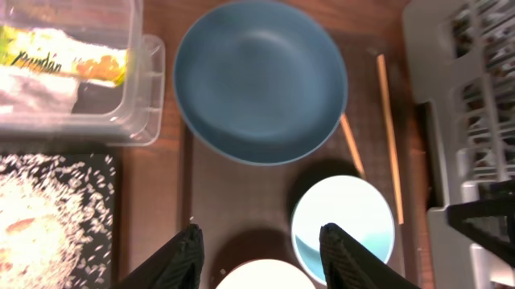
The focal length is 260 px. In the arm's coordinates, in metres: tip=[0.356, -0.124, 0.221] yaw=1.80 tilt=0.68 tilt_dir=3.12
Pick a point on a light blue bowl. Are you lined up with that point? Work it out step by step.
Light blue bowl: at (344, 201)
Where the gripper would land if it went straight down: (221, 208)
Error right in the image ≈ 0.147 m
Error up in the image ≈ 0.010 m
Image right, in the arm's axes = (cos(yaw), sin(yaw)) = (cos(1.80), sin(1.80)) = (-0.227, 0.974)
Image up, in the arm's axes = (-sin(yaw), cos(yaw)) = (-0.974, -0.227)
Move = error right · image right + error up · image up = 0.147 · (-0.227, 0.974) + 0.010 · (-0.974, -0.227) = (-0.043, 0.141) m
Target = tip + move = (0.356, -0.124) + (-0.043, 0.141) = (0.313, 0.017) m
Length of the move = √((-0.043)² + 0.141²) = 0.147 m
Lined up (within 0.02 m)? 0.147 ≥ 0.02, so no
